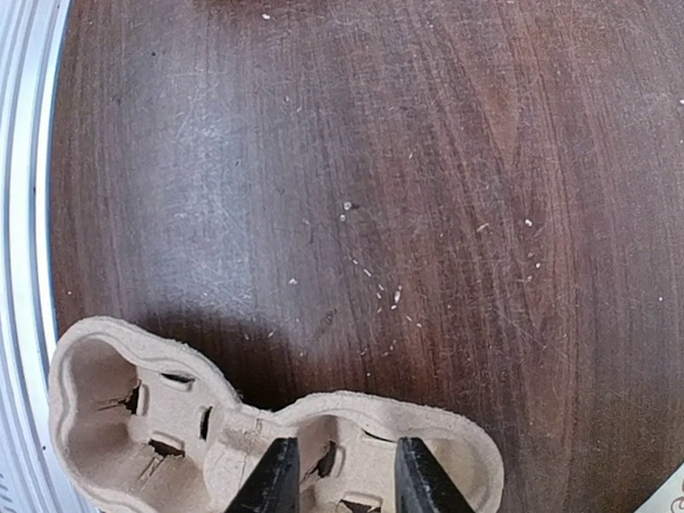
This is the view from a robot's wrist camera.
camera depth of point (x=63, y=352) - 0.15 metres
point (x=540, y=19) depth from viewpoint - 0.18 metres
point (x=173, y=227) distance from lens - 0.19 metres
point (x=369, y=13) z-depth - 0.19 metres
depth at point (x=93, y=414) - 0.16 metres
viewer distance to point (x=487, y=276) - 0.18 metres
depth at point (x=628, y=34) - 0.18 metres
